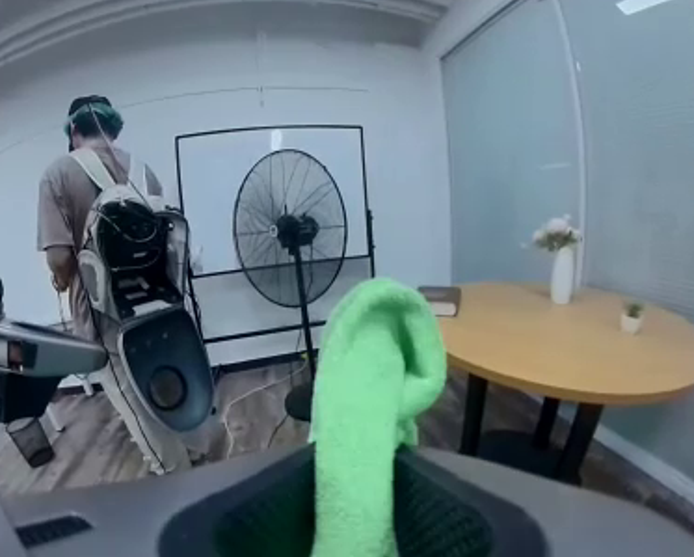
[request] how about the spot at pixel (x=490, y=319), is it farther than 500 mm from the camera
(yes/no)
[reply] Yes
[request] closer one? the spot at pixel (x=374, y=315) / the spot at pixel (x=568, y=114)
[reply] The spot at pixel (x=374, y=315)
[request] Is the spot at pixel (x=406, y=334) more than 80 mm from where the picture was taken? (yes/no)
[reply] Yes
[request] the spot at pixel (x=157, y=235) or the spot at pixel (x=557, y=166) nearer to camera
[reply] The spot at pixel (x=157, y=235)
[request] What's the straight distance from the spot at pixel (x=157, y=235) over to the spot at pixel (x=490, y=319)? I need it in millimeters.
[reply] 1121 mm
